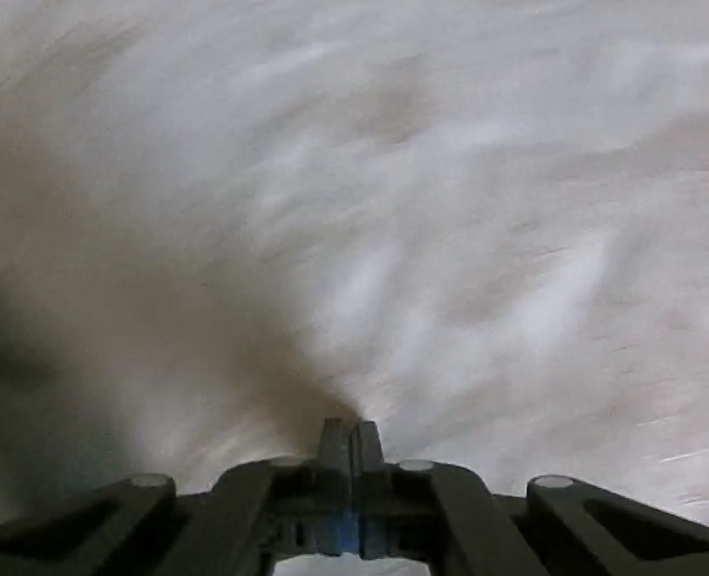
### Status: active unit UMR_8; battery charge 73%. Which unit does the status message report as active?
UMR_8

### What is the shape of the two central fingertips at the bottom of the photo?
Narrow and roughly rectangular

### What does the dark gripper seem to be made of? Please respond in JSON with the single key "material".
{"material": "plastic"}

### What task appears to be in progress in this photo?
Moving over or handling crumpled, pale fabric

### Now determine: the spot at pixel (506, 107) or the point at (222, 522), which is farther from the camera?
The spot at pixel (506, 107).

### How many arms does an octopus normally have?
An octopus normally has eight arms.

